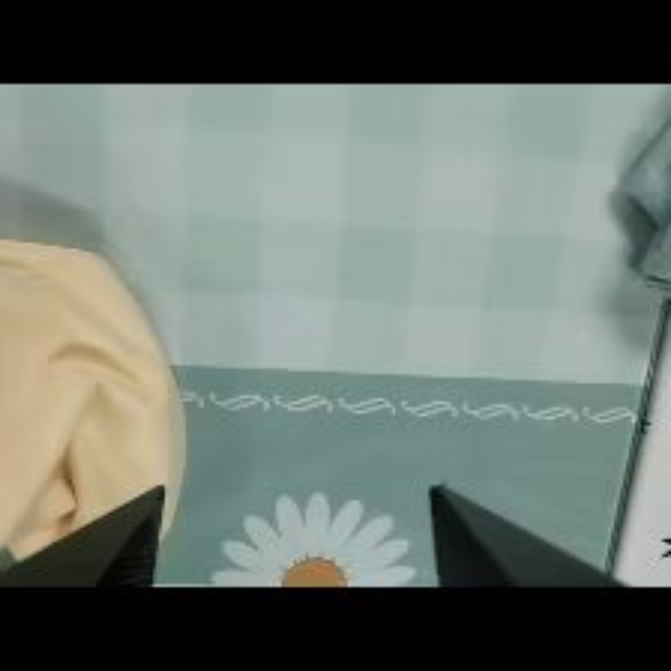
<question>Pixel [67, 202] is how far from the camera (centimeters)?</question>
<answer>36.0 cm.</answer>
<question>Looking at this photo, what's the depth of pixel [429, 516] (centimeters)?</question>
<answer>42.4 cm.</answer>
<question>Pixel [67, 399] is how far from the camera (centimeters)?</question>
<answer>38.0 cm.</answer>
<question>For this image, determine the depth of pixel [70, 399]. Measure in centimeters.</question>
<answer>38.0 cm.</answer>
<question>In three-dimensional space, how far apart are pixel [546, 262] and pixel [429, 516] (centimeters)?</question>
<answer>16.7 cm.</answer>
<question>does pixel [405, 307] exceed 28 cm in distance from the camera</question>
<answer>Yes.</answer>
